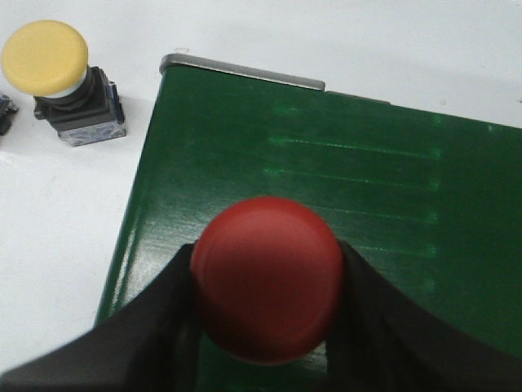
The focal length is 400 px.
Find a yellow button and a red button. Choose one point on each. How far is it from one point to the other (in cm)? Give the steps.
Yellow button: at (46, 53), depth ≈ 18.5 cm
Red button: at (267, 263), depth ≈ 10.3 cm
Difference in the image plane ≈ 12.8 cm
Depth difference = 18.5 - 10.3 = 8.2 cm
Total distance = √(difference in the image plane² + depth difference²) = √(12.8² + 8.2²) = 15.2 cm
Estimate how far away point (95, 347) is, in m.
0.07
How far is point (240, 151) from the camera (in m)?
0.18
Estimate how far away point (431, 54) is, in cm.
28.4
